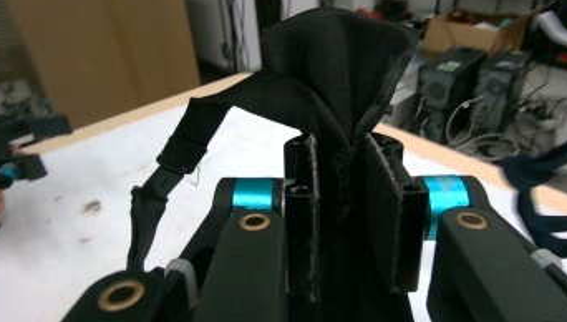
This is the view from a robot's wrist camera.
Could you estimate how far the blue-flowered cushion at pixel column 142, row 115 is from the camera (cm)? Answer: not visible
Next: the spot at pixel column 483, row 112 or the spot at pixel column 373, row 234, which is closer to the camera? Answer: spot at pixel column 373, row 234
What's the depth to the spot at pixel column 105, row 145 (cm)? Answer: 54.5
Does the gap between the lens and the bunched black cloth at pixel column 337, row 58 exceed 20 centimeters? Reply YES or NO. Answer: NO
